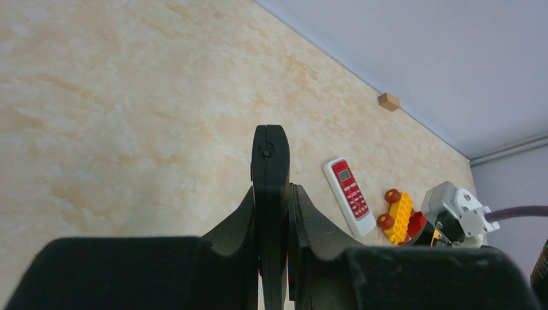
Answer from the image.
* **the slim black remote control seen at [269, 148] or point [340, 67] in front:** the slim black remote control seen at [269, 148]
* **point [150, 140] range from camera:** 32.4 centimeters
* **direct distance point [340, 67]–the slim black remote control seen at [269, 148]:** 57.0 centimeters
